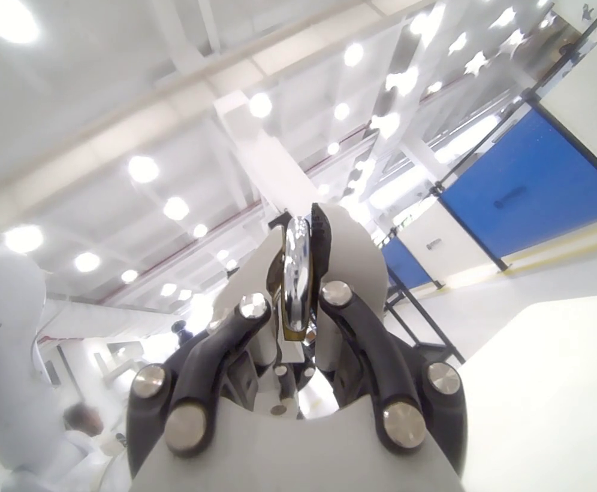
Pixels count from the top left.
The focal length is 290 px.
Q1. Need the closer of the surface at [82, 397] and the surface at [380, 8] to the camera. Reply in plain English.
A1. It's the surface at [380, 8].

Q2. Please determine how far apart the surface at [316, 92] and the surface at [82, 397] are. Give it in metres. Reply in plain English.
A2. Just about 5.12 meters.

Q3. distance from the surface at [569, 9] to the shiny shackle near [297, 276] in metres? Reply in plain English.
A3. It comes to 5.58 meters.

